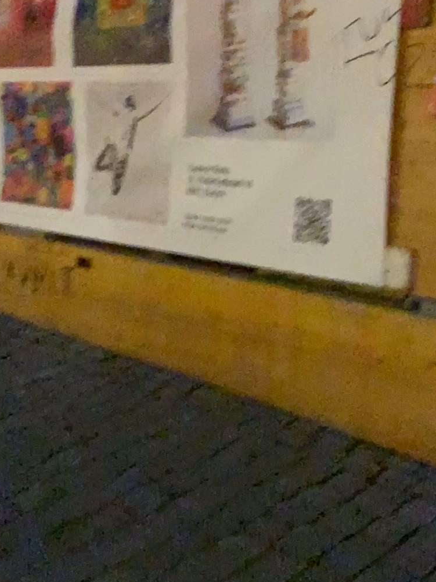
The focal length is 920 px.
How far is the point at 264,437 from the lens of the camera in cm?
322

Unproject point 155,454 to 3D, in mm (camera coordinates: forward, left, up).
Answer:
(3072, 205, -536)

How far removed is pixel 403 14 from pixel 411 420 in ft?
4.35

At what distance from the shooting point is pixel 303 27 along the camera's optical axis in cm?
324

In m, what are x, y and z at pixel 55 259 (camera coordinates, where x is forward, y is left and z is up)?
(4.39, 0.77, 0.15)

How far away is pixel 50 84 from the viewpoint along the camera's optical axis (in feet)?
14.3

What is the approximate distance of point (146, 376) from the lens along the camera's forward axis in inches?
149

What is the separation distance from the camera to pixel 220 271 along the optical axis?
145 inches

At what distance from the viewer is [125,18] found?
3928mm

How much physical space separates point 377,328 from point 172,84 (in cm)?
137

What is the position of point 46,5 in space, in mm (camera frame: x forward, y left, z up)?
(4319, 810, 1343)

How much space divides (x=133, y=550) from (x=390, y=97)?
1640 millimetres

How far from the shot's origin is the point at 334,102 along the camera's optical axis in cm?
319

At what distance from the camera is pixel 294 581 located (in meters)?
2.37

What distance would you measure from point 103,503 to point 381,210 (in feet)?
4.30

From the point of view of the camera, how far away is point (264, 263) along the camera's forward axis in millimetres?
3517
